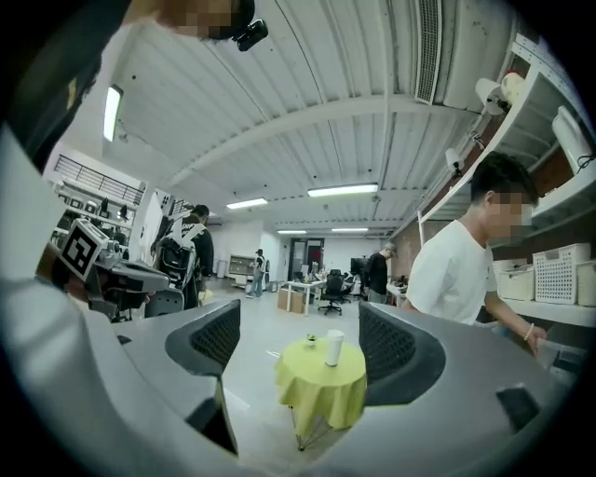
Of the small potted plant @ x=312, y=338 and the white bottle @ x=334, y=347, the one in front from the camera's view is the white bottle.
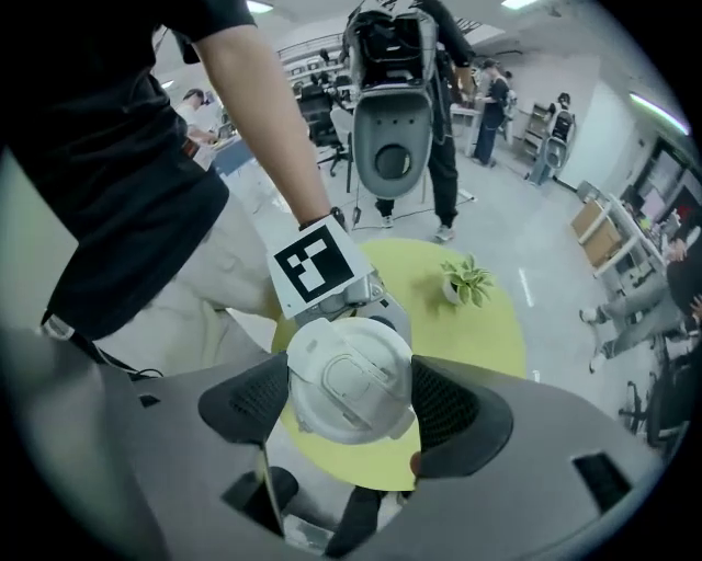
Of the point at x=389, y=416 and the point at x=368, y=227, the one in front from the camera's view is the point at x=389, y=416.
